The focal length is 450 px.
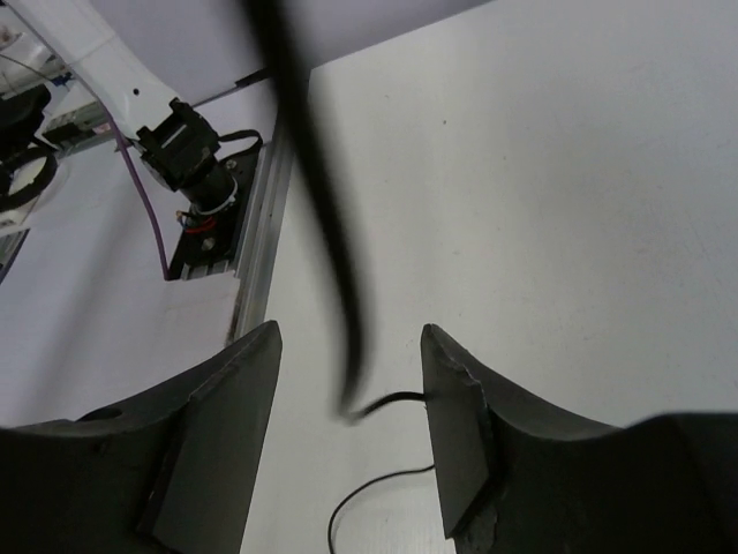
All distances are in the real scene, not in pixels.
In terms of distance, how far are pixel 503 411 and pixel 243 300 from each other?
1.492 feet

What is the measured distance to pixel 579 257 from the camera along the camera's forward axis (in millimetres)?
375

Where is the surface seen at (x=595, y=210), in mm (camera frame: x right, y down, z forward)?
(199, -64, 395)

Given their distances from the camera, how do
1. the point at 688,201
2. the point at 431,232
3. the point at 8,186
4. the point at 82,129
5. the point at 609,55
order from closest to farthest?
the point at 688,201, the point at 431,232, the point at 609,55, the point at 8,186, the point at 82,129

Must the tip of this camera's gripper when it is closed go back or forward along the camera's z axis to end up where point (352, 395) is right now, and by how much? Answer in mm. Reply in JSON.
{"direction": "forward", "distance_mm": 232}

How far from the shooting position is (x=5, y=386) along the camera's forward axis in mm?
572

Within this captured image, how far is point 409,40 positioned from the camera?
68.0cm

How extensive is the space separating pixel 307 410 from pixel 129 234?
453mm

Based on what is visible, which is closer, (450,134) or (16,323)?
(450,134)

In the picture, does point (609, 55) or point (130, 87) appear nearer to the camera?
point (130, 87)

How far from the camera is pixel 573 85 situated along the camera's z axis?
493 mm

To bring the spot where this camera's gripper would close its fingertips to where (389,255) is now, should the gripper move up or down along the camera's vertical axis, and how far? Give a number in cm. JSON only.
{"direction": "up", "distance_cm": 4.5}

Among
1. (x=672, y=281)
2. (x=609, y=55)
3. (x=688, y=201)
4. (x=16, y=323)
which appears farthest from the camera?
(x=16, y=323)

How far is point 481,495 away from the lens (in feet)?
0.263

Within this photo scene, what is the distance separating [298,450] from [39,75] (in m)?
1.314

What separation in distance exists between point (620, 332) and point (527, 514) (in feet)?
1.016

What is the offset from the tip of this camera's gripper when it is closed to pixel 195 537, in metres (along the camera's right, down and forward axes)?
(-0.025, 0.029, -0.068)

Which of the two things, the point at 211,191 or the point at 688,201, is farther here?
the point at 211,191

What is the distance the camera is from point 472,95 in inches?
21.67

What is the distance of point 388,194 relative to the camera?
506 mm

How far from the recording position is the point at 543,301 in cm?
36.5

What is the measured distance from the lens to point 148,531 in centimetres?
6.6

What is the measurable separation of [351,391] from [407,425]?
0.196ft

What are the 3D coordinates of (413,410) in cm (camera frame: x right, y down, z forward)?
(3.5, 9.9, 35.5)

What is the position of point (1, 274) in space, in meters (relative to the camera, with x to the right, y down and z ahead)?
(-0.614, -0.016, 0.746)

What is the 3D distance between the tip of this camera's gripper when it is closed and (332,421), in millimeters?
247

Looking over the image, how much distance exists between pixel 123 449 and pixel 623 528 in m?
0.055
